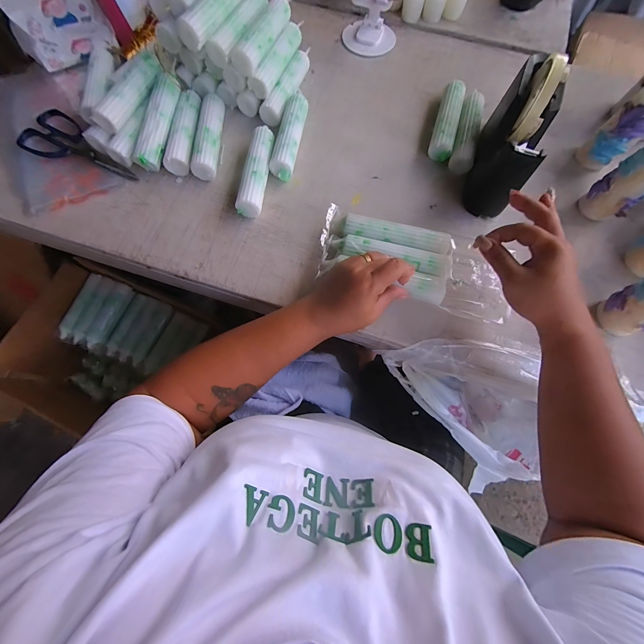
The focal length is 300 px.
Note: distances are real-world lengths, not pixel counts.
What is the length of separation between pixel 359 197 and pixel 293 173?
0.341 ft

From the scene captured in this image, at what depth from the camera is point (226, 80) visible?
44.3 centimetres

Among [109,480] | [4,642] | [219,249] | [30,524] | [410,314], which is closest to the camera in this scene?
[4,642]

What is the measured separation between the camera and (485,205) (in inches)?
16.35

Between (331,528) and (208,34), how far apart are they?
583mm

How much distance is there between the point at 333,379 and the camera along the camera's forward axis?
20.41 inches

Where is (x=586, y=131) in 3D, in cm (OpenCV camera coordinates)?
(42.3, -30.5, 47.3)

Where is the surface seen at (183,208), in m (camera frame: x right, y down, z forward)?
(-0.196, -0.160, 0.419)

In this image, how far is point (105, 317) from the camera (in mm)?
660

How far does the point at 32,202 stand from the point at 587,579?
0.713 metres

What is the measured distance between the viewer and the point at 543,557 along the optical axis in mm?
234

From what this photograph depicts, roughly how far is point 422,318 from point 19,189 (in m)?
0.586

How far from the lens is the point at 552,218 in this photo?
0.292 m

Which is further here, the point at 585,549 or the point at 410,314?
the point at 410,314

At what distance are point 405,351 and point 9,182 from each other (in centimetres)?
60.6

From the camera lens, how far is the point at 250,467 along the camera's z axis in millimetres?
213

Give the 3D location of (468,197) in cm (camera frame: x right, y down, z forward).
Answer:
(20.9, -17.8, 42.4)

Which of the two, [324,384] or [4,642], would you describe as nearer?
[4,642]

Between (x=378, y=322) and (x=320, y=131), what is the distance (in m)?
0.320

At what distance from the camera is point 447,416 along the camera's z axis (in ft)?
1.454

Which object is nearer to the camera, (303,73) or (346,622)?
(346,622)

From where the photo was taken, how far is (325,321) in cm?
32.5

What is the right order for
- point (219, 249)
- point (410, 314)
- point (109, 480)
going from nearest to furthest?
point (109, 480) < point (410, 314) < point (219, 249)
